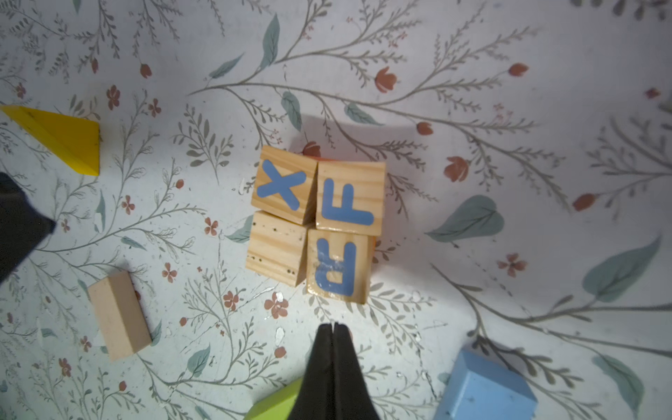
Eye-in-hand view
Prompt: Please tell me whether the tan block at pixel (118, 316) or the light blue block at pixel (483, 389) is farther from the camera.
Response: tan block

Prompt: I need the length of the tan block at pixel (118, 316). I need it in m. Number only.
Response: 0.058

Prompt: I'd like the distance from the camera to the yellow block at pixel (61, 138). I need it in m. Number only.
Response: 0.172

